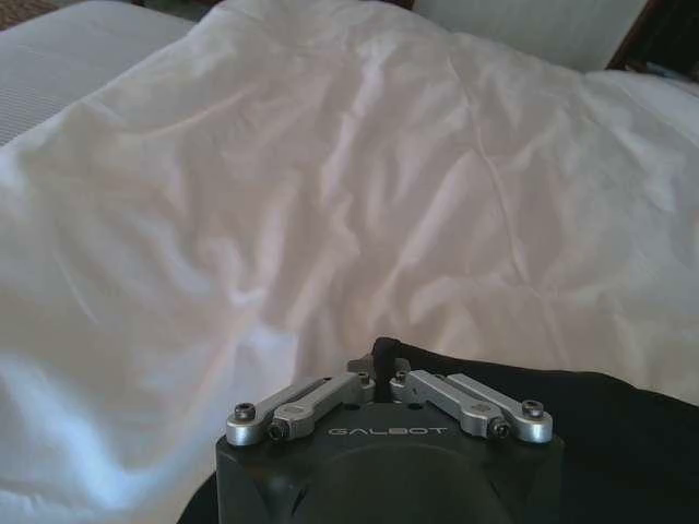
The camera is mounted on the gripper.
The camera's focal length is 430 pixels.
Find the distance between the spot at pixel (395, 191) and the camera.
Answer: 0.473 m
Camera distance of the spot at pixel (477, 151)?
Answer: 0.597 m
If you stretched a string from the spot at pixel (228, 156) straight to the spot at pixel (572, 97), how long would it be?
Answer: 0.918 m
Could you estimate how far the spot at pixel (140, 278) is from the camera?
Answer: 0.287 m
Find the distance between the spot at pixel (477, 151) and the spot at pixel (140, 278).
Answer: 0.475 m
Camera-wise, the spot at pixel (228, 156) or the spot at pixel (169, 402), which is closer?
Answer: the spot at pixel (169, 402)
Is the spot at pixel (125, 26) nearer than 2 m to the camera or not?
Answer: yes
